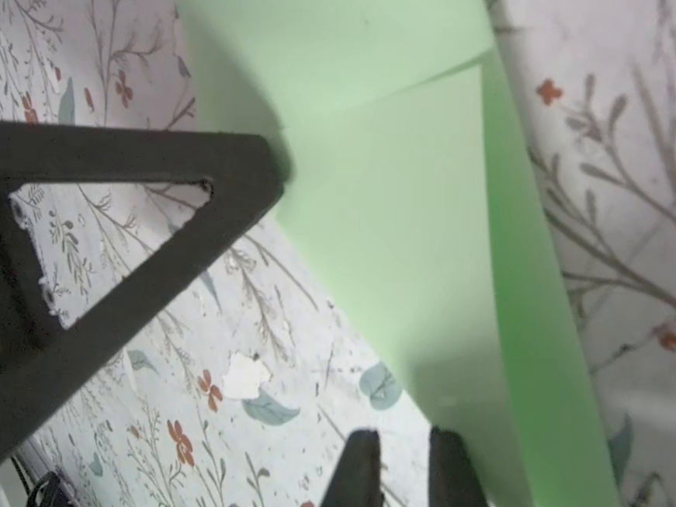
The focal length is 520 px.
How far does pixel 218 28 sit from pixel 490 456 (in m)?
0.113

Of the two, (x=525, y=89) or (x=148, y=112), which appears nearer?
(x=525, y=89)

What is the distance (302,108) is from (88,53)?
12.4cm

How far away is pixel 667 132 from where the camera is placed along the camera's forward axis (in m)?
0.066

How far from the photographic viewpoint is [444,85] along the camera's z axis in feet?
0.289

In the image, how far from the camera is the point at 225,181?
12.3 centimetres

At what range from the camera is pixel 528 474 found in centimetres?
9.8

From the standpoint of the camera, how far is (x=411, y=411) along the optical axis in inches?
4.90

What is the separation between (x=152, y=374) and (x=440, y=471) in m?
0.177

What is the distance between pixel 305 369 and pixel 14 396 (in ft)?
0.218

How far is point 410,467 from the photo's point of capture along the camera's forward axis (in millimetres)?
130

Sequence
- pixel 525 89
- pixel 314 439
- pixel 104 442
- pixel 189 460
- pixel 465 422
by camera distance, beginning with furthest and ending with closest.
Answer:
pixel 104 442, pixel 189 460, pixel 314 439, pixel 465 422, pixel 525 89

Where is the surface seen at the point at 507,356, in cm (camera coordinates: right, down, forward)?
(3.1, 1.7, 9.4)

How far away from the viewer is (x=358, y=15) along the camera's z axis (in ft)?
0.313

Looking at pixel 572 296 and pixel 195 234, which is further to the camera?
pixel 195 234

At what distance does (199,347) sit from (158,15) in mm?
105

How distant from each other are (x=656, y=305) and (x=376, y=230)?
0.055 meters

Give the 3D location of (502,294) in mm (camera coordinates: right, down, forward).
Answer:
(30, 7, 91)

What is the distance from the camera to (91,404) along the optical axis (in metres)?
0.318

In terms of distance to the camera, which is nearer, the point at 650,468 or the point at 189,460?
the point at 650,468

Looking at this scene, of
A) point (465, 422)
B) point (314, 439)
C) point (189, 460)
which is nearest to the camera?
point (465, 422)

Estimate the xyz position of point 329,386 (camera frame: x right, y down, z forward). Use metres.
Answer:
(-0.001, 0.031, 0.145)

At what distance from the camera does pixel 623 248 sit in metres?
0.076
